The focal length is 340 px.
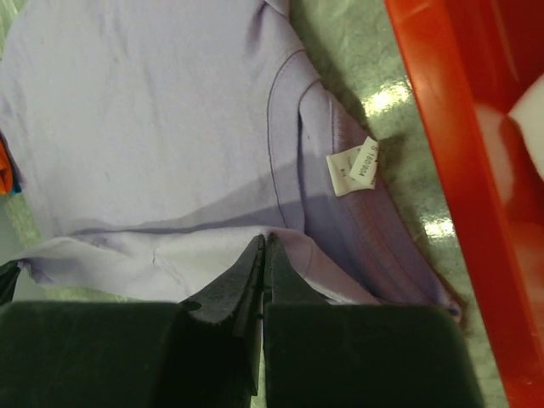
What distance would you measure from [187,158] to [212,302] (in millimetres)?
225

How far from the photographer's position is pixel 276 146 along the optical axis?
224 millimetres

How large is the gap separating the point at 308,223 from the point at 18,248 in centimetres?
77.0

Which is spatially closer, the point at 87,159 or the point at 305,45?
the point at 305,45

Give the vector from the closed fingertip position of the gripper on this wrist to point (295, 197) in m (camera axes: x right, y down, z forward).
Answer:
(0.017, -0.022, 0.080)

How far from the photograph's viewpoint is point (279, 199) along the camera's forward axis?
0.782 ft

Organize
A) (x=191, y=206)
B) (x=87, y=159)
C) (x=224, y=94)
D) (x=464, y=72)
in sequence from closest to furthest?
(x=464, y=72), (x=224, y=94), (x=191, y=206), (x=87, y=159)

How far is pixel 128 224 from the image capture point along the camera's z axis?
0.385m

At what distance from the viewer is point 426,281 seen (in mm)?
191

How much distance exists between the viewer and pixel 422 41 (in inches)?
3.46

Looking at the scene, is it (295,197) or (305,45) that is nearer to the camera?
(305,45)

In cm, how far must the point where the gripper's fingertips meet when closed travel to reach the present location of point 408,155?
9.0

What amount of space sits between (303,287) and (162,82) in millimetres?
243

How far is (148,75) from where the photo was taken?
0.281 meters

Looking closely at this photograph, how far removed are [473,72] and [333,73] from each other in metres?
0.101

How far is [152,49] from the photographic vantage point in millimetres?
268

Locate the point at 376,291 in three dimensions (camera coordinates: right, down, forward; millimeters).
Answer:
(61, 55, 208)

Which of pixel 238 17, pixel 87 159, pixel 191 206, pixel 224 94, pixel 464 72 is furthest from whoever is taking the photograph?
pixel 87 159

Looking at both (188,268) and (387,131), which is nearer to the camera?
(387,131)

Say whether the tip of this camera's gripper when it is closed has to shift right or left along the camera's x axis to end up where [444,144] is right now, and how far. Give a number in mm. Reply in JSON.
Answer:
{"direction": "right", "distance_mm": 52}

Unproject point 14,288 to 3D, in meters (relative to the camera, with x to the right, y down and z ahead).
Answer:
(-0.400, 0.130, 0.499)

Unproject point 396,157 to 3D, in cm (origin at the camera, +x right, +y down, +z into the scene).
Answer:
(6.4, -2.4, 18.0)

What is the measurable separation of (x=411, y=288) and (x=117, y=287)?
0.375m

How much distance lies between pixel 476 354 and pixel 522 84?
14.6 centimetres

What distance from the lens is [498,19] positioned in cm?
12.9

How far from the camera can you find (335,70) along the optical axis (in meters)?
0.185

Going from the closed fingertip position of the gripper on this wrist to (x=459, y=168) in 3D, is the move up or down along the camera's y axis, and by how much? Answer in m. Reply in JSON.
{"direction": "up", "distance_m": 0.028}
